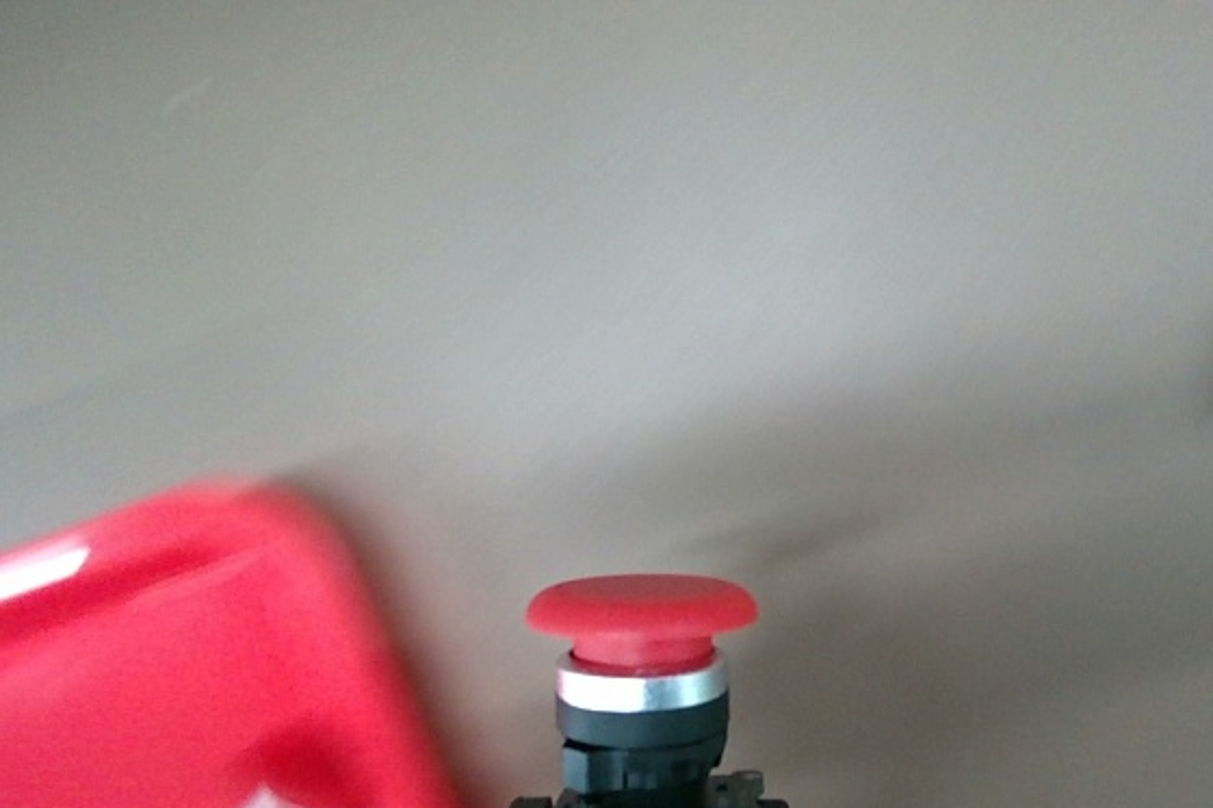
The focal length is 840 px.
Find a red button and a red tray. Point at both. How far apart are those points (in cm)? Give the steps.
Red button: at (629, 622), depth: about 13.2 cm
Red tray: at (189, 637), depth: about 26.1 cm
Gap in the image plane: about 15.0 cm
Depth gap = 26.1 - 13.2 = 12.9 cm
Total distance = sqrt(gap in the image plane^2 + depth gap^2) = sqrt(15.0^2 + 12.9^2) = 19.8 cm
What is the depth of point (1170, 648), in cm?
24.0
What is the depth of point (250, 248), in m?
0.240
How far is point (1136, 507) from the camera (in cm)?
23.3
